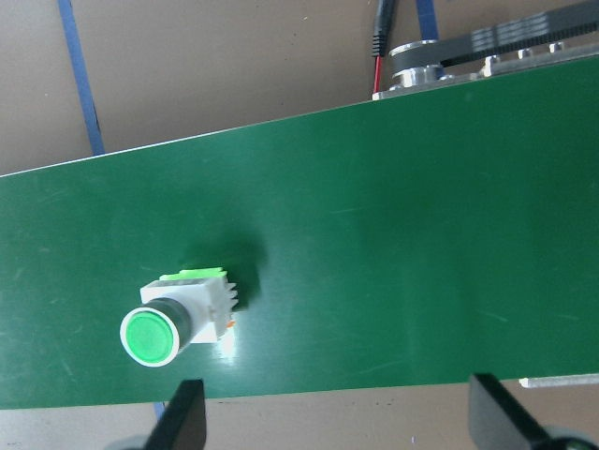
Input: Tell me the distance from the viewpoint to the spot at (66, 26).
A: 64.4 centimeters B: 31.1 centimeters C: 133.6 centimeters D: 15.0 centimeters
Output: B
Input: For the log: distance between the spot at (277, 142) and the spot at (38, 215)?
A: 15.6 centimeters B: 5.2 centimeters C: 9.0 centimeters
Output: A
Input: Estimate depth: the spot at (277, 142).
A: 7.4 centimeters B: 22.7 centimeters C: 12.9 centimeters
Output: B
